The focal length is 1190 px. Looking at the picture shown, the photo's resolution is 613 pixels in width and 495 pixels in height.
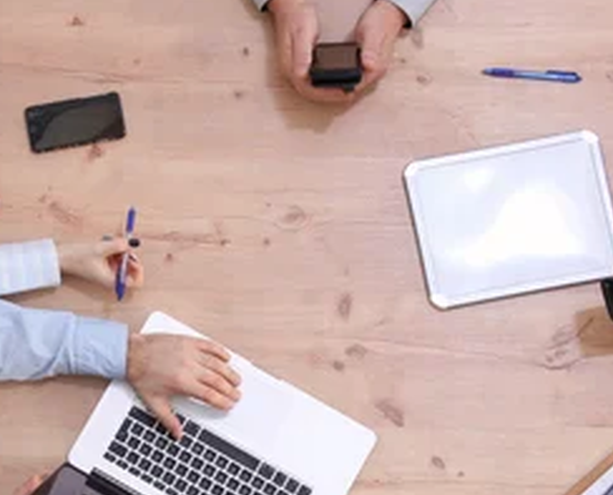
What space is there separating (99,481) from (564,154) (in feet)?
2.36

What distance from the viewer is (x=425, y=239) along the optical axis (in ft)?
4.97

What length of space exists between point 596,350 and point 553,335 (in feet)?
0.18

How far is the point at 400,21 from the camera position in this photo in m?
1.56

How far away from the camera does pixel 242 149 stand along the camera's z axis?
61.1 inches

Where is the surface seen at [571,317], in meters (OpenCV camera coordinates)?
(0.33, 0.09, 1.50)

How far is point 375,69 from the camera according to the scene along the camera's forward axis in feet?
5.06

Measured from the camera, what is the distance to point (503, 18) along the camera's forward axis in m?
1.60

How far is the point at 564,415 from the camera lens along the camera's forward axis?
4.81 feet

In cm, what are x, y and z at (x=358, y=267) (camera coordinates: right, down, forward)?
(7, 3, 151)

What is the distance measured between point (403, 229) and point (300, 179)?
0.15 metres

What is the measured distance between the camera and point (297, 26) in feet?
5.08

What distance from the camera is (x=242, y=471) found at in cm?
143

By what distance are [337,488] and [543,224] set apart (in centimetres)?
43

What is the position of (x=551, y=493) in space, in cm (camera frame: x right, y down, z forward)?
(30, 30, 144)

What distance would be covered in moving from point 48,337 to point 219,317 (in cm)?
21

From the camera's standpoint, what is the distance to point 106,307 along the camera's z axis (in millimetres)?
1497

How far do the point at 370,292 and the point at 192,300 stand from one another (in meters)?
0.23
